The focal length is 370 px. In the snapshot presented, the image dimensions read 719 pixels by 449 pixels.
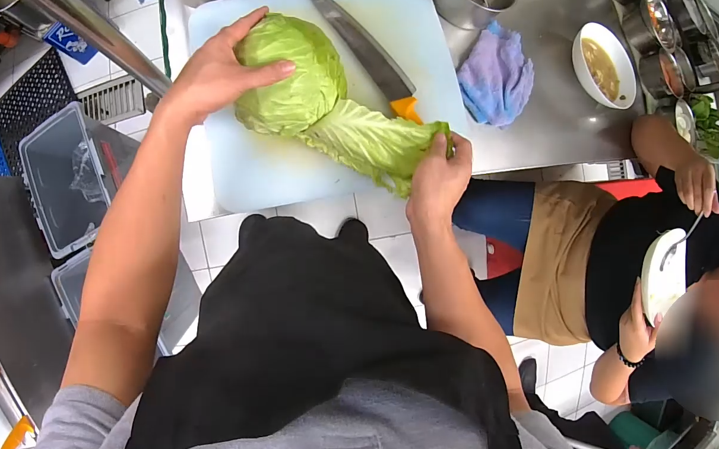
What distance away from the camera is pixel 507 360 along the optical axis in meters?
0.374

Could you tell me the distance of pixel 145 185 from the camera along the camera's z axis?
296mm

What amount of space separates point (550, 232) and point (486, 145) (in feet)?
1.183

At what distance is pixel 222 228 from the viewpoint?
4.343ft

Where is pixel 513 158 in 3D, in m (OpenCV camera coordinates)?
(0.276, -0.119, 0.603)

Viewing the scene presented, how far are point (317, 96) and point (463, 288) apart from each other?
267mm

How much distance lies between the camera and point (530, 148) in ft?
2.022

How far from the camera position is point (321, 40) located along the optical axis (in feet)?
1.248

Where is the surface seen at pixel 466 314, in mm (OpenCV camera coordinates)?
(120, 95, 380)

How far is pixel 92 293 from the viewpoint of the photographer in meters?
0.251

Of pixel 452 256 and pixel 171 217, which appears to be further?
pixel 452 256

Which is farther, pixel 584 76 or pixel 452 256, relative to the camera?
pixel 584 76

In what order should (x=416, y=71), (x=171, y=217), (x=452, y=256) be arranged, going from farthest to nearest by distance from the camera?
(x=416, y=71), (x=452, y=256), (x=171, y=217)

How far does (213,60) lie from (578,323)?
38.55 inches

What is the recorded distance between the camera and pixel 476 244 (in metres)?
1.561

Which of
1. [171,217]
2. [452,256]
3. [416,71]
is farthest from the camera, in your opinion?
[416,71]

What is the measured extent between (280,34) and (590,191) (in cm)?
81.1

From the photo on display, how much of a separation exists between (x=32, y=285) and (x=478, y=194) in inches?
43.69

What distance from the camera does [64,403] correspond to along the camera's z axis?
16.8 centimetres

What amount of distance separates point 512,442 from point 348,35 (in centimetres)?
53.4

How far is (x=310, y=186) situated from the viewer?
51.0cm

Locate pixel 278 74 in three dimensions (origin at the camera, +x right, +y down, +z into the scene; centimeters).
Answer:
(-7.8, -15.5, 34.6)
